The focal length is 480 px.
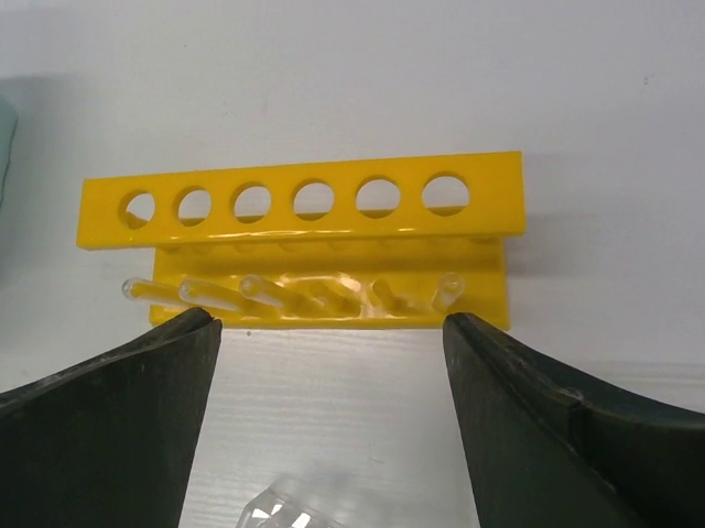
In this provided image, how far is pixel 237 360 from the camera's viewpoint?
0.31 metres

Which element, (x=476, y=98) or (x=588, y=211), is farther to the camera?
(x=476, y=98)

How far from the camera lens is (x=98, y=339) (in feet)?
1.09

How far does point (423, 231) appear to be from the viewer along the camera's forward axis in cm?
21.9

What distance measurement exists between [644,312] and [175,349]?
0.899 ft

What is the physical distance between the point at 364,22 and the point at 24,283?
12.74 inches

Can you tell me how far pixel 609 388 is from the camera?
88 mm

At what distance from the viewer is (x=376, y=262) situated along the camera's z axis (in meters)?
0.30

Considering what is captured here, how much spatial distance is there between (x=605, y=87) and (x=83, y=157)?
0.38m

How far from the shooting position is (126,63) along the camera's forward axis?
37.8 cm

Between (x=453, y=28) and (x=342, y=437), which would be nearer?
(x=342, y=437)

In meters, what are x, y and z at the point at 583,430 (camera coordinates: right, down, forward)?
(0.033, 0.024, 0.069)

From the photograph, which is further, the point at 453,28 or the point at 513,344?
the point at 453,28

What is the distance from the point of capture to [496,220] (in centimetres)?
21.4

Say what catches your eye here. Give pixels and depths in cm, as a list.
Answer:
- yellow plastic rack (284, 228): 23.0 cm

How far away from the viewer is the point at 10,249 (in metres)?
0.36

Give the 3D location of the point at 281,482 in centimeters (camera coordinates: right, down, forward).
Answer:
(-4.4, 13.6, 29.4)

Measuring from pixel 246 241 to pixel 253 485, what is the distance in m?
0.16
